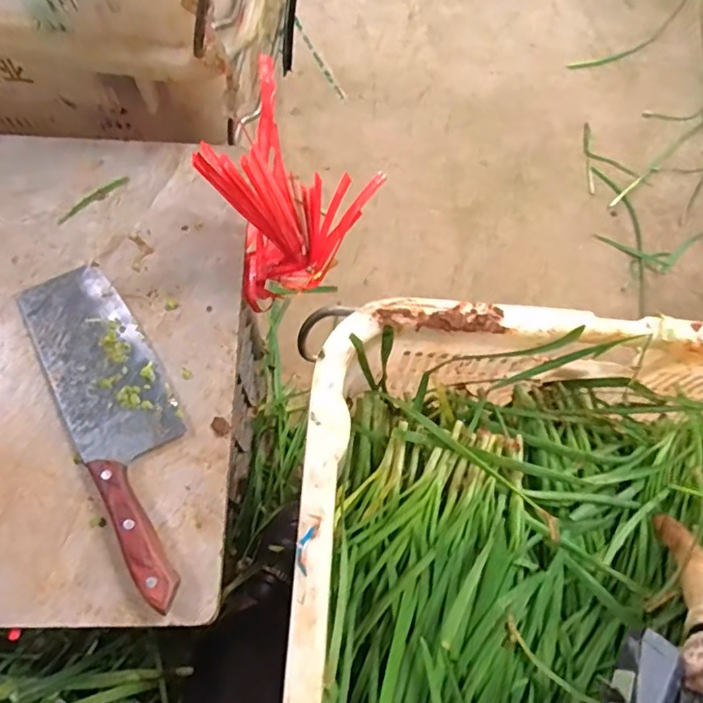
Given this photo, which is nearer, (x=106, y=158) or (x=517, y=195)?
(x=106, y=158)

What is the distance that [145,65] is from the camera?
1.566ft

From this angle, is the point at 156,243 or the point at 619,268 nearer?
the point at 156,243

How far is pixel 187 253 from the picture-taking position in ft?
1.57

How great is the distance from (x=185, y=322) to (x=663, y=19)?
1.14 metres

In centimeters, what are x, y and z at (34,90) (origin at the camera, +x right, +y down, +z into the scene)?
(-33.5, -27.6, 56.1)

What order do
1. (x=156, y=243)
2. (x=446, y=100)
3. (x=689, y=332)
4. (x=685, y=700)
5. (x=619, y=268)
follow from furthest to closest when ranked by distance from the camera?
1. (x=446, y=100)
2. (x=619, y=268)
3. (x=156, y=243)
4. (x=689, y=332)
5. (x=685, y=700)

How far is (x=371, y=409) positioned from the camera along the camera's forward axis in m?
0.48

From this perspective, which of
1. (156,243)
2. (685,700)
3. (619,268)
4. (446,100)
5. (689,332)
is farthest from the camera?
(446,100)

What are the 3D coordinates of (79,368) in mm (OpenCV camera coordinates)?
(-219, 14, 427)

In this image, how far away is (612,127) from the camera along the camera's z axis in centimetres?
94.4

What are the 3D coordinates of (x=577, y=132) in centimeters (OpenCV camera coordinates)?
(40.0, -38.7, 93.8)

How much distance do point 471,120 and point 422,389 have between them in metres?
0.66

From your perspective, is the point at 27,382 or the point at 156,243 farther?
the point at 156,243

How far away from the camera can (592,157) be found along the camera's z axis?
0.92 m

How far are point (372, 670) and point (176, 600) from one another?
17.6 cm

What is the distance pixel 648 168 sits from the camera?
919 mm

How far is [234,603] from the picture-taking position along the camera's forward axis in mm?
577

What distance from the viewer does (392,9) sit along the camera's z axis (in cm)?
101.9

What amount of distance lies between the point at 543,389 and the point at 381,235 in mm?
428

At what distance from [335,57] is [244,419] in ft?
2.29

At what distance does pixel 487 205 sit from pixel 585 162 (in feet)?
0.66

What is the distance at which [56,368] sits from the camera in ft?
1.40
